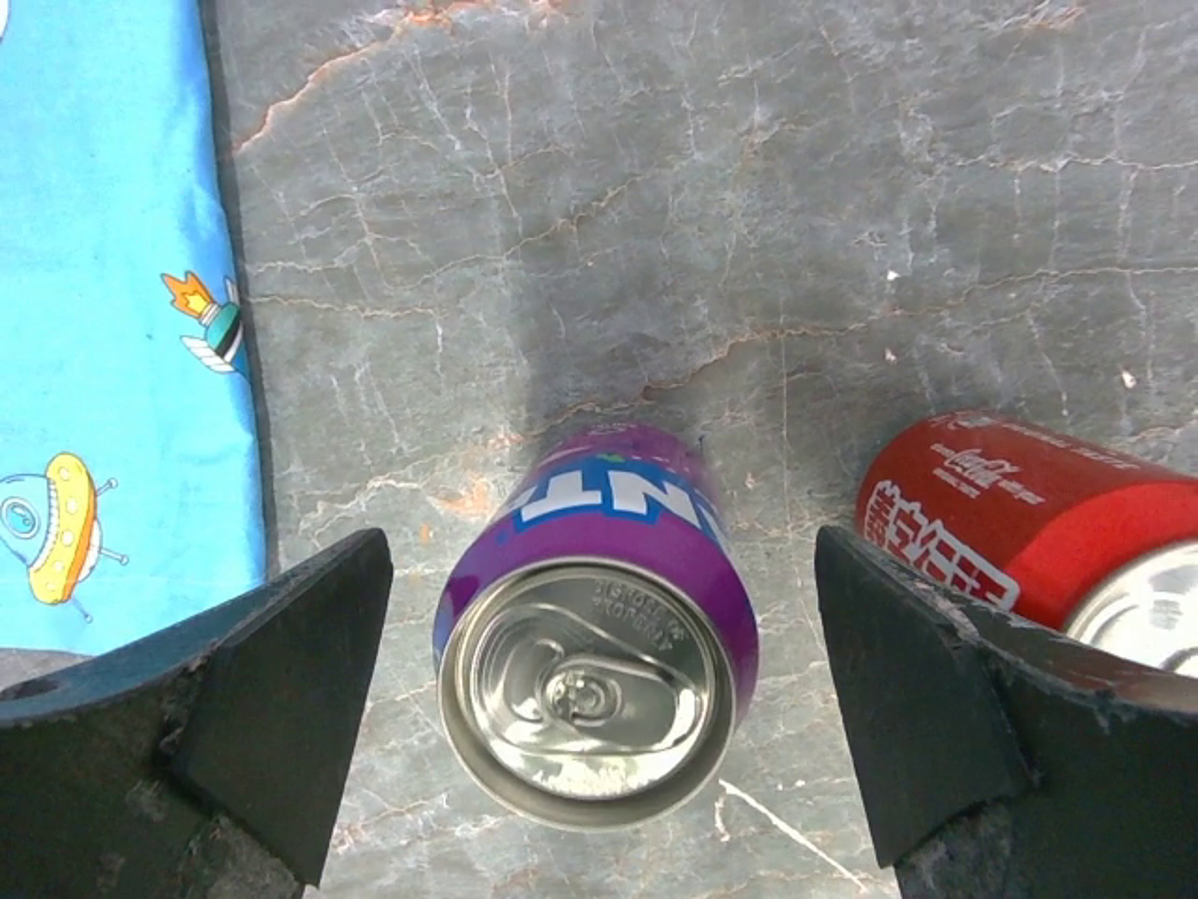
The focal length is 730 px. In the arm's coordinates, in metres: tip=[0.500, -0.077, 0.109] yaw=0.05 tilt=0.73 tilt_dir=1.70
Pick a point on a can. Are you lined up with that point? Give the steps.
Can: at (596, 626)
Going straight down, the gripper lands at: (598, 542)
Error right in the image ≈ 0.002 m
Error up in the image ≈ -0.009 m
Image right, in the arm's axes = (cos(yaw), sin(yaw)) = (cos(0.05), sin(0.05)) = (0.999, 0.050)
Image up, in the arm's axes = (-sin(yaw), cos(yaw)) = (-0.050, 0.999)
Move = error right × image right + error up × image up = 0.002 × (0.999, 0.050) + (-0.009) × (-0.050, 0.999) = (0.002, -0.009) m
Target = tip + move = (0.500, -0.077) + (0.002, -0.009) = (0.502, -0.086) m
Distance to move = √(0.002² + (-0.009)²) = 0.009 m
Lined up (within 0.02 m)? 0.009 < 0.02, so yes
